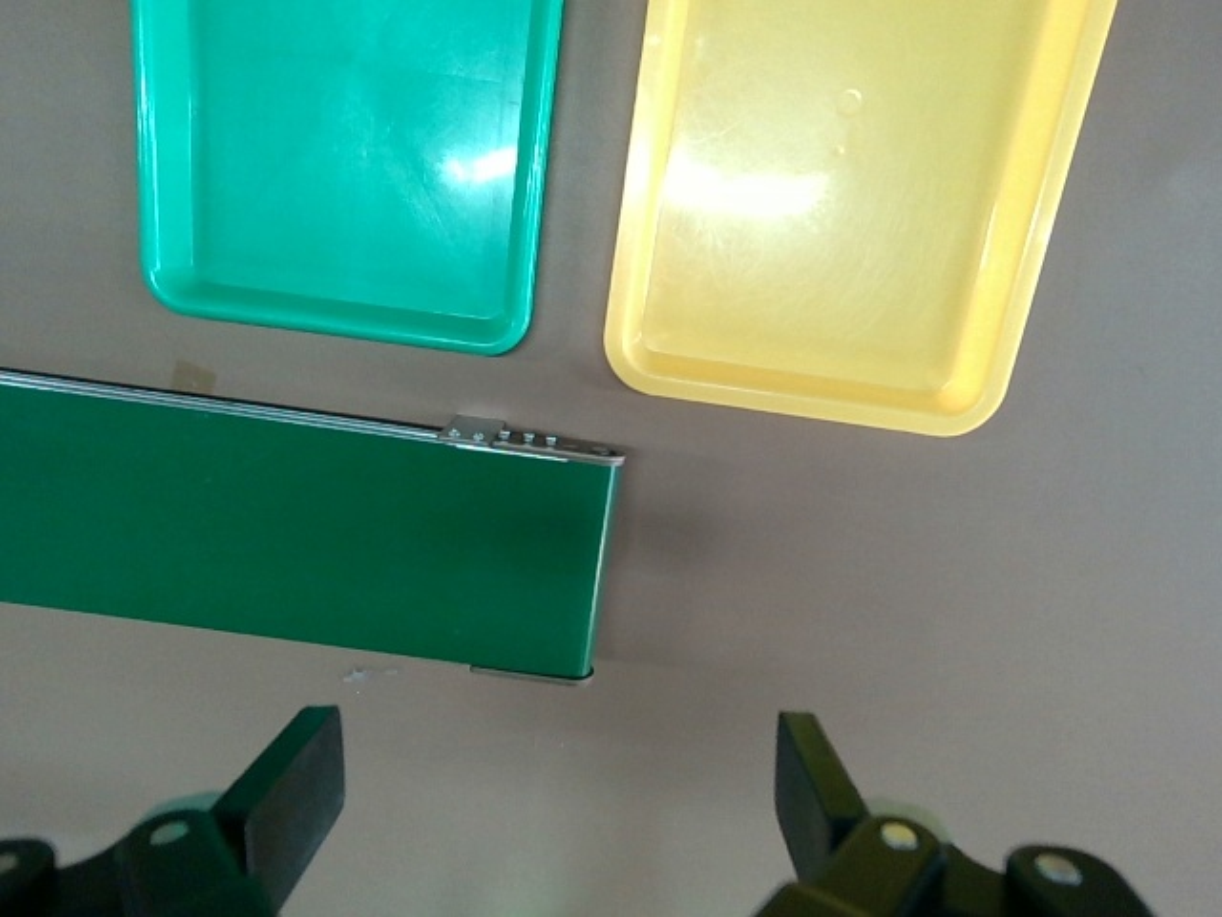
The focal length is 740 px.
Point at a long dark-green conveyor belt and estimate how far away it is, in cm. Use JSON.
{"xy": [287, 518], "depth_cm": 46.7}
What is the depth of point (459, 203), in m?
0.48
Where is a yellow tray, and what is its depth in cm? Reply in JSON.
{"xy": [862, 190], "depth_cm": 47.2}
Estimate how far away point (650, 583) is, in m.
0.55
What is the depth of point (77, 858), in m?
0.63
